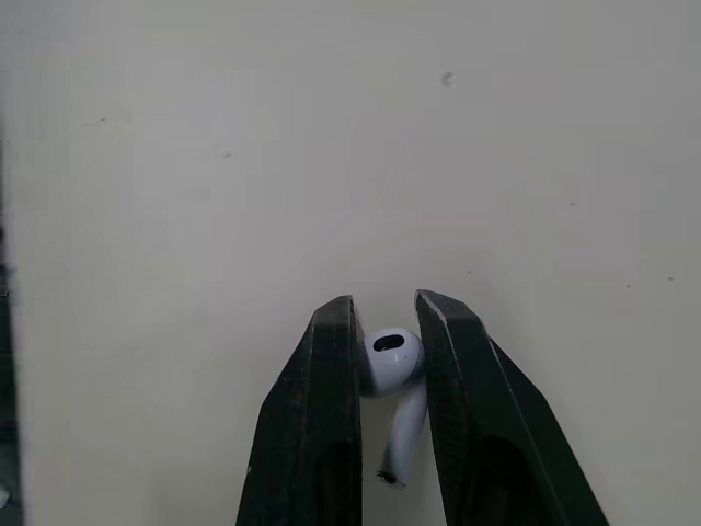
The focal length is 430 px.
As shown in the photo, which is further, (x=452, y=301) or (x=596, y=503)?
(x=452, y=301)

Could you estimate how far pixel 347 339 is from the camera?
0.244ft

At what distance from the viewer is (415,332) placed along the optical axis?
105 mm

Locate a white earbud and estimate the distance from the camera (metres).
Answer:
(393, 374), 0.083 metres

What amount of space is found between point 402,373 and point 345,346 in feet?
0.055

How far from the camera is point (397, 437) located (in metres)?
0.085

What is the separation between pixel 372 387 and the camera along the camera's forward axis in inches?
3.26

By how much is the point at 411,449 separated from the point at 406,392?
0.036 feet

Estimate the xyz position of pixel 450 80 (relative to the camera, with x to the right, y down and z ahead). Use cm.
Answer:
(3.3, -6.2, 14.3)

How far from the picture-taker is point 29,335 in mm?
108

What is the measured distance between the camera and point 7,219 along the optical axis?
0.119 metres

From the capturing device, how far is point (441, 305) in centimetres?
8.4

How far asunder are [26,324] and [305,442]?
92 millimetres

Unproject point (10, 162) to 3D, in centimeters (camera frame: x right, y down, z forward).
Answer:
(-10.0, -3.0, 12.3)

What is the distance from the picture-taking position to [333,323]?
0.078 metres
